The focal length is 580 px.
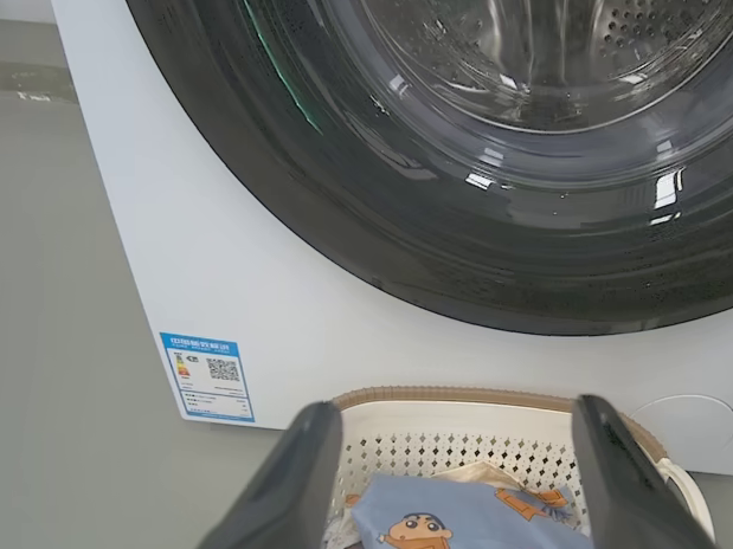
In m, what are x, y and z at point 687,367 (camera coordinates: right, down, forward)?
(0.266, 0.078, 0.447)

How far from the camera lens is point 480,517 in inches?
16.77

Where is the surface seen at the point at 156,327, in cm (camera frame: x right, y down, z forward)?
(-16.7, 4.5, 51.0)

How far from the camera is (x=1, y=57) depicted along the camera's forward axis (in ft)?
3.890

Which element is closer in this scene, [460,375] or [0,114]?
[460,375]

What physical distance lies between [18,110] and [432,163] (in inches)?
41.47

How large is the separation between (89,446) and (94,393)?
0.069 m

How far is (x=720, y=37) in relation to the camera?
0.327 meters

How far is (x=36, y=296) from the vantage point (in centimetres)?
75.9

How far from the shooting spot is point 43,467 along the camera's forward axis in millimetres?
566

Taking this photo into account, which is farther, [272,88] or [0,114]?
[0,114]

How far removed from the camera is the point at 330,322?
18.79 inches

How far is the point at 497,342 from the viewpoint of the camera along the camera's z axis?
46.3 cm

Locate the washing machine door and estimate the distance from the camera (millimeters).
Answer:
[546, 281], 374 millimeters

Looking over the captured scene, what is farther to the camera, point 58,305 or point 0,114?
point 0,114

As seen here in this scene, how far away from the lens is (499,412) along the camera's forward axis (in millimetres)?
463

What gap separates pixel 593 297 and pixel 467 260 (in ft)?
0.291

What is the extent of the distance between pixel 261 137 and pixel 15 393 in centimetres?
44.2
